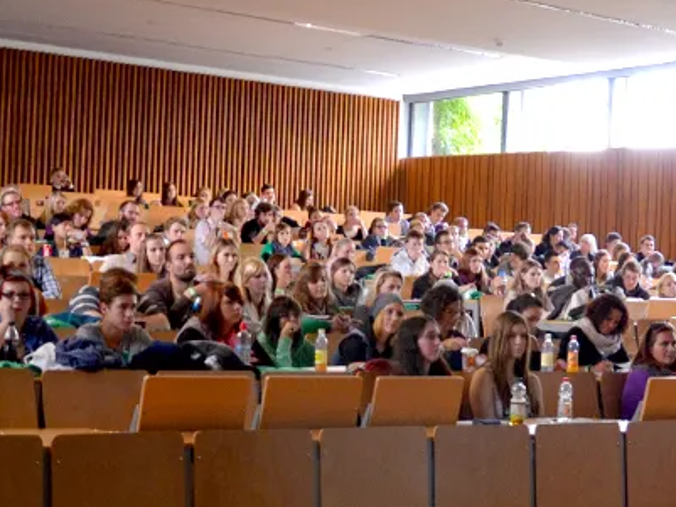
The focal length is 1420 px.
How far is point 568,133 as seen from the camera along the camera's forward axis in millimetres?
18206

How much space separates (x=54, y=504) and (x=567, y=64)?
13.6m

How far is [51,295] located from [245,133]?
1040 cm

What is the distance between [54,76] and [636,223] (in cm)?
730

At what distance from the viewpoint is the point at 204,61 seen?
17816mm

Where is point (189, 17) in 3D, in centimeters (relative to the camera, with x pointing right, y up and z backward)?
(-153, 244, -1474)

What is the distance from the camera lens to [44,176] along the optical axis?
17.3 metres

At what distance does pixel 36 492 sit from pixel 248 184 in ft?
48.0

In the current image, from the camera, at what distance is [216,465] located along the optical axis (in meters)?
4.63

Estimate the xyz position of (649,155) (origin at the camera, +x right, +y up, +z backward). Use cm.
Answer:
(379, 119, -1718)

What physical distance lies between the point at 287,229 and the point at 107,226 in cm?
166

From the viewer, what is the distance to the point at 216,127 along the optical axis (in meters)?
18.5

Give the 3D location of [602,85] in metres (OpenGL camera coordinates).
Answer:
(3.30, 2.10, -17.68)

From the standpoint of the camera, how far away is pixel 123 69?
1777 centimetres

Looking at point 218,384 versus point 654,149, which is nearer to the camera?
point 218,384

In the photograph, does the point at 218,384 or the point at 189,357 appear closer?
the point at 218,384

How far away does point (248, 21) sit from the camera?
14758 mm

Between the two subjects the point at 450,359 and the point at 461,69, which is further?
the point at 461,69

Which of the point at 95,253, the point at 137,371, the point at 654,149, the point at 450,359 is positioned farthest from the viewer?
the point at 654,149

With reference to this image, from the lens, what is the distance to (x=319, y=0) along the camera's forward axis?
44.2 ft

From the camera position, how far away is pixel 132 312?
6.08 metres

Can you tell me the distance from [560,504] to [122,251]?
17.8ft

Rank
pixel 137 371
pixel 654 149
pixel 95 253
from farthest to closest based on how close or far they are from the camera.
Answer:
pixel 654 149 > pixel 95 253 > pixel 137 371
